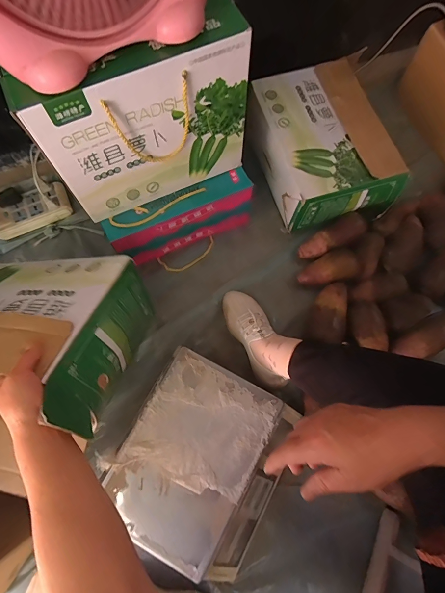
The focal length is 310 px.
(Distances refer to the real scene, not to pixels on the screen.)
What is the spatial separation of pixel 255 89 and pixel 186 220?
38.5cm

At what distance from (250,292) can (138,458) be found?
44.1cm

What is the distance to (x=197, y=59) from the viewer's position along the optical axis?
47.1 cm

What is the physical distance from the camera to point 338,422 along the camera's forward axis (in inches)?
11.29

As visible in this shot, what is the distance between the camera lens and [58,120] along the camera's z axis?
455mm

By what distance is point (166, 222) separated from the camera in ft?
2.25

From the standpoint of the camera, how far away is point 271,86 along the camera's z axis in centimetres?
78.5

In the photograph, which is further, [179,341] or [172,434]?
[179,341]

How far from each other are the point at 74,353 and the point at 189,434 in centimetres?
28.1

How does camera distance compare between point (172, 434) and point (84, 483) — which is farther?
point (172, 434)

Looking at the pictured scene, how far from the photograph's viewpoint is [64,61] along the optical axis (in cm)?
41.1

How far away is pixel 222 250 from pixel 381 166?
420 millimetres

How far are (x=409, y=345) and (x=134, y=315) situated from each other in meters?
0.59

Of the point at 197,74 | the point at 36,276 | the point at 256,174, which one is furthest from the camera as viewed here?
the point at 256,174

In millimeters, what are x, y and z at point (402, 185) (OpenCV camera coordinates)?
(418, -257, 747)

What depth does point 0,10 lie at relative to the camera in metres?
0.35

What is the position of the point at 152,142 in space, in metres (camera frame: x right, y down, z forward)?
(-0.123, -0.268, 0.560)

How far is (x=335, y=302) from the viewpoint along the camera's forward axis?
0.68 metres

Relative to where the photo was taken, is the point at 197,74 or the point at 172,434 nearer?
the point at 197,74

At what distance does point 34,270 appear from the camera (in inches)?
22.36

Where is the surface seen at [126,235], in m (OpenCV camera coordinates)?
(-0.207, -0.130, 0.673)

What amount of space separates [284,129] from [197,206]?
285 millimetres

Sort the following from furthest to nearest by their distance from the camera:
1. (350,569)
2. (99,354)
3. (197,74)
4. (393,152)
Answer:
(393,152) > (350,569) > (197,74) > (99,354)
